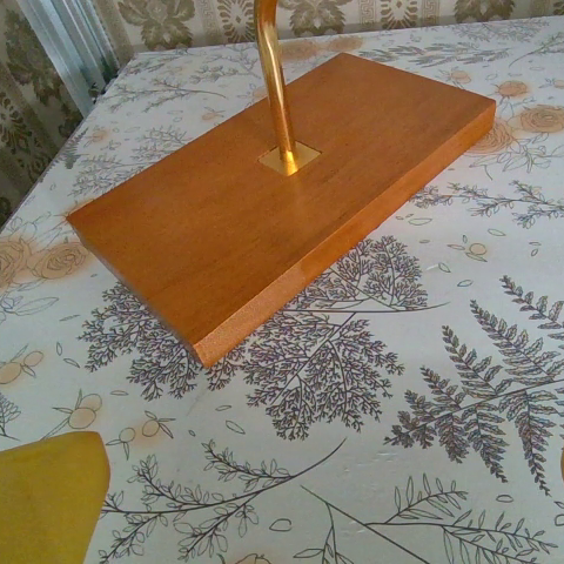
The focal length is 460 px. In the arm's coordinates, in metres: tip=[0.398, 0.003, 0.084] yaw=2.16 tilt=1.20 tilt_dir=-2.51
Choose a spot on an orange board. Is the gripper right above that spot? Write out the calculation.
Orange board: pixel (212, 235)
Where the gripper would land: (356, 535)
Gap right in the picture ≈ -0.061 m
Gap up in the picture ≈ 0.123 m
Picture right, in the arm's axes = (cos(yaw), sin(yaw)) = (cos(2.16), sin(2.16)) = (-0.556, 0.831)
Picture up, in the arm's axes = (-sin(yaw), cos(yaw)) = (-0.831, -0.556)
Move = gap right * picture right + gap up * picture up = -0.061 * (-0.556, 0.831) + 0.123 * (-0.831, -0.556) = (-0.068, -0.119) m
Target = tip + move = (0.398, 0.003) + (-0.068, -0.119) = (0.330, -0.116) m
Distance to move = sqrt((-0.068)^2 + (-0.119)^2) = 0.137 m
Lined up (within 0.02 m)? 0.137 >= 0.02, so no
